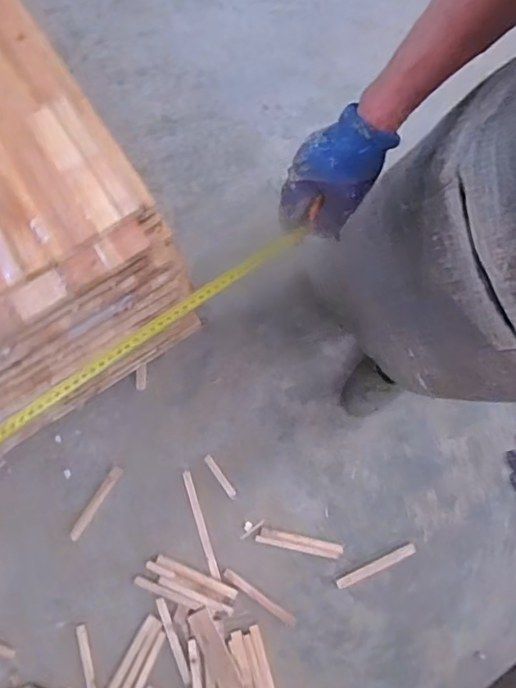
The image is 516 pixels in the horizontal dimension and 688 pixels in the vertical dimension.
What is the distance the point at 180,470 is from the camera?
1265mm

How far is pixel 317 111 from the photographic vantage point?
138.3cm

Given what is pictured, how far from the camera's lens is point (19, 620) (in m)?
1.199

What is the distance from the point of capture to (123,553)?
4.012 ft

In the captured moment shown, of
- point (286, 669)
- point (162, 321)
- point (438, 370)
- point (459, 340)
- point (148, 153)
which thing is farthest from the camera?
point (148, 153)

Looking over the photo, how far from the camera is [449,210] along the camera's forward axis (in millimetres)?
503

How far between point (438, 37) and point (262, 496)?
101.9 centimetres

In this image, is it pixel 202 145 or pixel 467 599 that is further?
pixel 202 145

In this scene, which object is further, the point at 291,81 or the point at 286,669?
the point at 291,81

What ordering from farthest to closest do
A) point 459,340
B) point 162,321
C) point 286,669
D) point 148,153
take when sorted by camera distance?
point 148,153 → point 286,669 → point 459,340 → point 162,321

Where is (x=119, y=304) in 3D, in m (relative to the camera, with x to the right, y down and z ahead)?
(-0.194, -0.056, 0.748)

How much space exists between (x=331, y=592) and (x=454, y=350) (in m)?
0.792

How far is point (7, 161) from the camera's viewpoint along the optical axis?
61.6 centimetres

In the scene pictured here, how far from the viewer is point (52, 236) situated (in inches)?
23.80

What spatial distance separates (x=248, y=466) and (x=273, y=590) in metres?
0.277

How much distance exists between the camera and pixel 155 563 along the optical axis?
3.990 feet

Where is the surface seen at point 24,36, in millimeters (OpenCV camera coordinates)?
(-282, -372, 646)

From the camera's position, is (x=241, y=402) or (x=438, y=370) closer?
(x=438, y=370)

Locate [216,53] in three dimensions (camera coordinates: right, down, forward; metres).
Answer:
(-0.111, -0.780, 1.436)

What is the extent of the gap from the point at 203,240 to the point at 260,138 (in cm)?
31.3

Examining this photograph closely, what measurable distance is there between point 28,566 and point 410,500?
0.882 metres

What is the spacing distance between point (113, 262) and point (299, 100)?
984 mm

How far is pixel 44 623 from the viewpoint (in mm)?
1199
